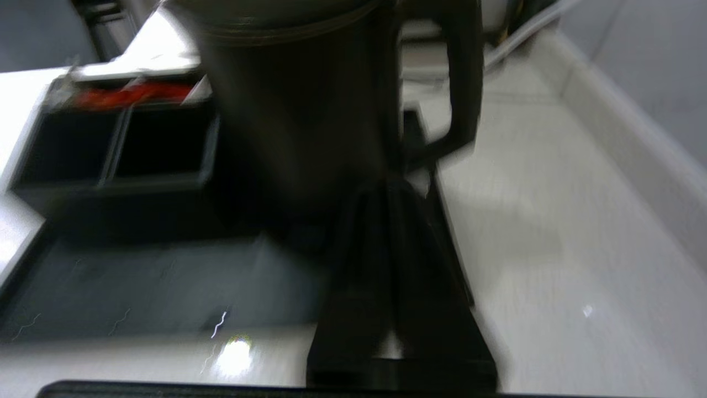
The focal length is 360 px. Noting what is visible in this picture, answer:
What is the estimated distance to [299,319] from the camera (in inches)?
9.95

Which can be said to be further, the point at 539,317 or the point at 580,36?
the point at 580,36

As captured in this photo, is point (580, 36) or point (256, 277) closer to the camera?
point (256, 277)

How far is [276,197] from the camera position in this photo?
0.256 meters

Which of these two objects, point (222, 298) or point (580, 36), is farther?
point (580, 36)

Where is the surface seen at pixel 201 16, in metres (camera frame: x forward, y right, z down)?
(0.165, -0.073, -0.088)

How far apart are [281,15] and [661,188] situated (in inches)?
12.68

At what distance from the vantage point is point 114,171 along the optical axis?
0.281 metres

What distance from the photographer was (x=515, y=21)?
18.41 inches

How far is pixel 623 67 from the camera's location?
0.338m

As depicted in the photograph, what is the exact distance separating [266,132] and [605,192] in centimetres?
30.0

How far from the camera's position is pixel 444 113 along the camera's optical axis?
403 millimetres

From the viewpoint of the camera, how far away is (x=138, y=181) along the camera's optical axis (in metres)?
0.273

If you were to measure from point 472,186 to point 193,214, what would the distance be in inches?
9.70

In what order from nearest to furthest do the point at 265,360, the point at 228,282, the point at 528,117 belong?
the point at 265,360
the point at 228,282
the point at 528,117

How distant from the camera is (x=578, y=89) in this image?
381mm

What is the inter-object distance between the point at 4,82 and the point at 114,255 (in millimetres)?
450

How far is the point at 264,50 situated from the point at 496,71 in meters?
0.371

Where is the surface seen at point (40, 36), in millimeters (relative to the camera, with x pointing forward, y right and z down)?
(1513, -1371, -729)

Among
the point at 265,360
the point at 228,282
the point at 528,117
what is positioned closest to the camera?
the point at 265,360

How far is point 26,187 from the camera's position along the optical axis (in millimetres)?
277

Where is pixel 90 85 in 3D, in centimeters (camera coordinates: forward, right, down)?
(32.6, -24.9, -11.1)

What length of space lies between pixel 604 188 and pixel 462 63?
206 millimetres
